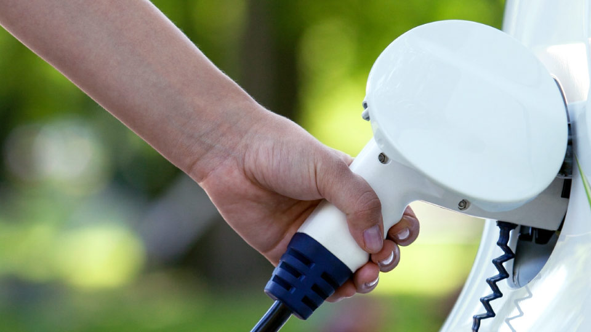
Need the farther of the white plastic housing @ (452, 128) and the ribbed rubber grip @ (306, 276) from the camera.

The ribbed rubber grip.

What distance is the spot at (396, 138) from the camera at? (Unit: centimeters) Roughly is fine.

52 centimetres.

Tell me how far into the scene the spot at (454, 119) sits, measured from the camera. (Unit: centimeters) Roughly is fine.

52 centimetres.

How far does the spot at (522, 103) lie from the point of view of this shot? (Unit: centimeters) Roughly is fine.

53 centimetres.

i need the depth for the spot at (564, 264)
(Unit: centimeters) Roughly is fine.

52 centimetres.

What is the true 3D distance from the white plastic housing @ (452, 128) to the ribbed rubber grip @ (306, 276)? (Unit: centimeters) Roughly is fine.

16 centimetres.

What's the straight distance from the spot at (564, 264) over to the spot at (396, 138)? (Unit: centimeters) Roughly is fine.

11 centimetres.

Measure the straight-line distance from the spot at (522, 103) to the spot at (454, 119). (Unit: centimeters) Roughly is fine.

4 centimetres.

